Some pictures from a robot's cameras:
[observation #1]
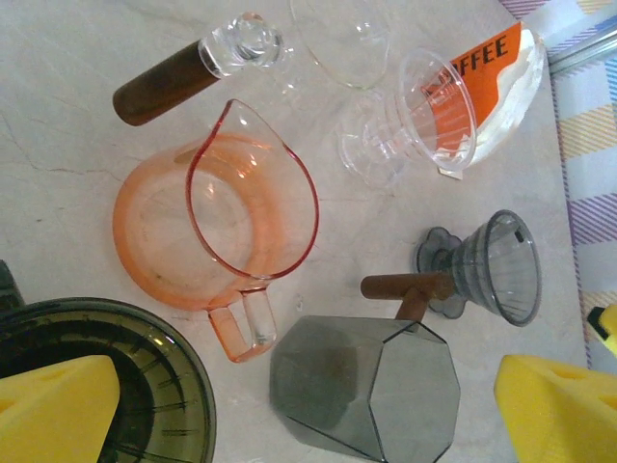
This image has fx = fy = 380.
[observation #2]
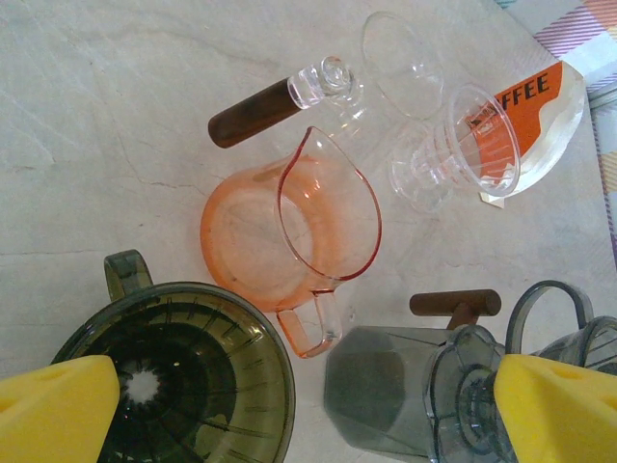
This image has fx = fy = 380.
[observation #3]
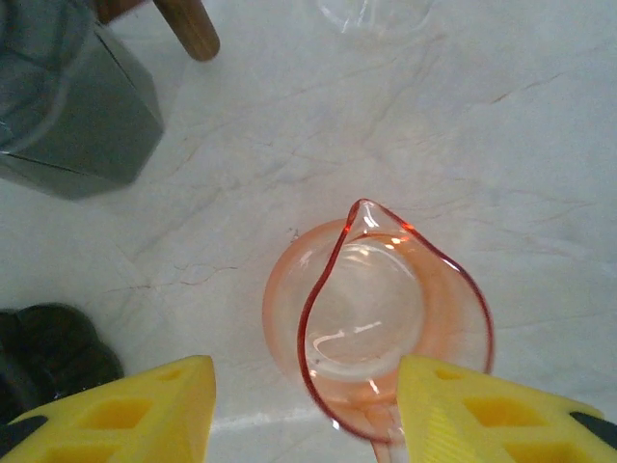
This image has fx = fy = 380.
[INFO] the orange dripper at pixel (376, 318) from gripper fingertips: 5.5 in
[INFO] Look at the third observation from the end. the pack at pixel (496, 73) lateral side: right
